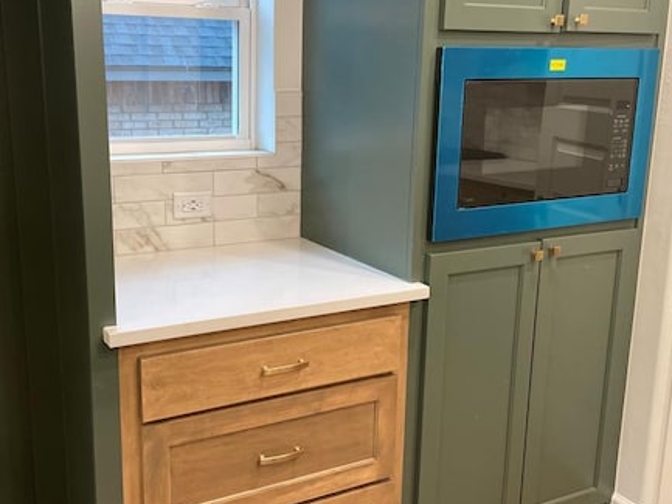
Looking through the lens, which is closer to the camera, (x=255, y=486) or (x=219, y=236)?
(x=255, y=486)

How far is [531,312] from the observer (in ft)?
7.07

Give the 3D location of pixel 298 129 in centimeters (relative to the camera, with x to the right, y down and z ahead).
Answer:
(-11, -38, 236)

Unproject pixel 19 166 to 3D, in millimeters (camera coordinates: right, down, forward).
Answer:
(-830, -223, 1979)

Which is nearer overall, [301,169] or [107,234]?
[107,234]

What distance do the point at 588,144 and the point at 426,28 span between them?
627 millimetres

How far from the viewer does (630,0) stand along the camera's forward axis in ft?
6.96

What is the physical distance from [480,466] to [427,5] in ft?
4.08

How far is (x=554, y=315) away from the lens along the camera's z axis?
2.21 metres

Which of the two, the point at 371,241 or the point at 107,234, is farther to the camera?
the point at 371,241

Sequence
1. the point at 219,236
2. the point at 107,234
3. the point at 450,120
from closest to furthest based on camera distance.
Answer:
the point at 107,234, the point at 450,120, the point at 219,236

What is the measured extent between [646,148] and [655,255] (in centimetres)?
31

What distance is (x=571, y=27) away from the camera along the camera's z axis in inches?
80.4

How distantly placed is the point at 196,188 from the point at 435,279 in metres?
0.76

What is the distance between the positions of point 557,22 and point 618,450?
4.37 ft

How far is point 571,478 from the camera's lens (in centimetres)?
240

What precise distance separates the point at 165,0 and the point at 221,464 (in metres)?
1.33

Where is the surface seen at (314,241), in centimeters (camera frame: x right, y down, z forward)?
(-7, -3, 237)

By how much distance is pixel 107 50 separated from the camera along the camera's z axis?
2.18 m

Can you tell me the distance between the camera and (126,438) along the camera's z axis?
1.67m

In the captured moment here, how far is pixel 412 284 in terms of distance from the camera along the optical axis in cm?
196

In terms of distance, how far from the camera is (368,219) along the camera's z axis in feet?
6.87

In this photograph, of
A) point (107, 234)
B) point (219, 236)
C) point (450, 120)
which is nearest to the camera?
point (107, 234)
